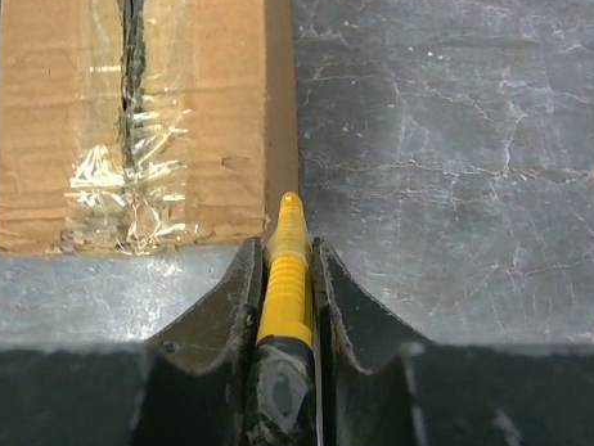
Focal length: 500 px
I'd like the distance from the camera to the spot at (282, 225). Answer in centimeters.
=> About 14.9 cm.
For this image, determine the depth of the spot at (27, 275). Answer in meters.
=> About 0.342 m.
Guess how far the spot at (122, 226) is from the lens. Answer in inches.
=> About 7.9 in.
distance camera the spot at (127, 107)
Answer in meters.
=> About 0.206 m.
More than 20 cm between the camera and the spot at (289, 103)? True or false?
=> True.
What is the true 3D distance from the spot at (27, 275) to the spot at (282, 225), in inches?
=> About 10.4 in.
